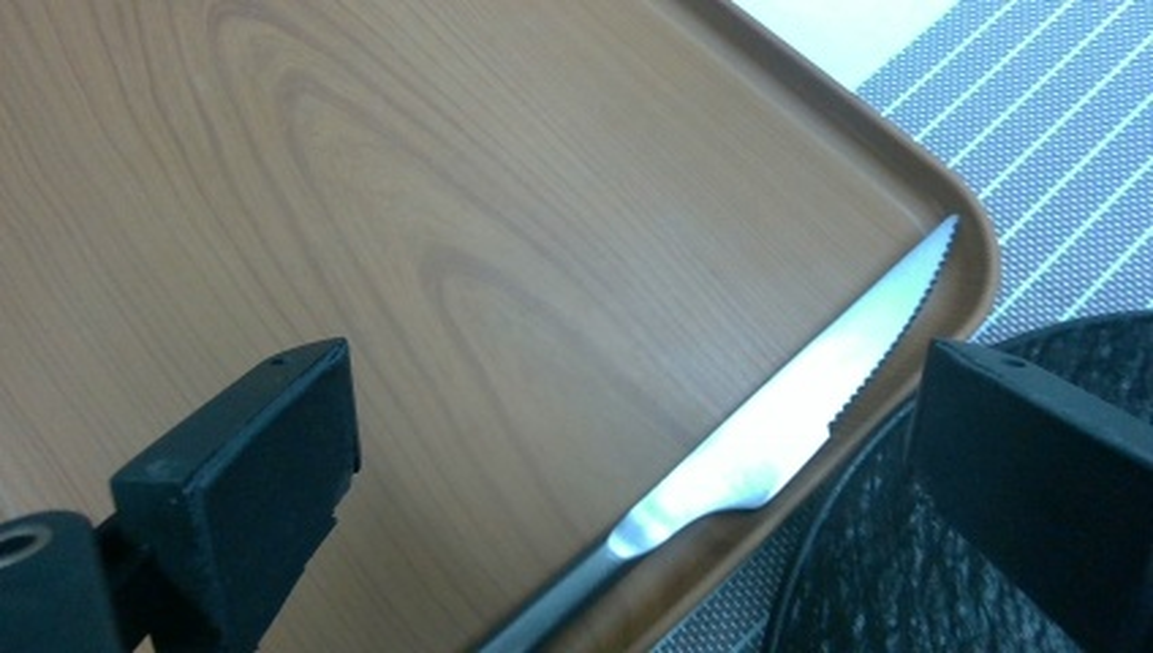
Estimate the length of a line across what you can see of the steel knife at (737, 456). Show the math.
Real span: about 2.2 cm
Endpoints: (713, 430), (774, 496)
Span in pixels = sqrt((774 - 713)^2 + (496 - 430)^2) = 90 px
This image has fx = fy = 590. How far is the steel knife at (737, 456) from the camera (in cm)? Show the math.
Depth = focal length * real span / span in pixels = 590 * 2.2 / 90 = 14.4 cm
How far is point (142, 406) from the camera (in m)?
0.17
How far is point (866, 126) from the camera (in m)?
0.17
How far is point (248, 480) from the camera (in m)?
0.07
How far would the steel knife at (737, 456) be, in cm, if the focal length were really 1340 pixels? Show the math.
Depth = focal length * real span / span in pixels = 1340 * 2.2 / 90 = 32.8 cm
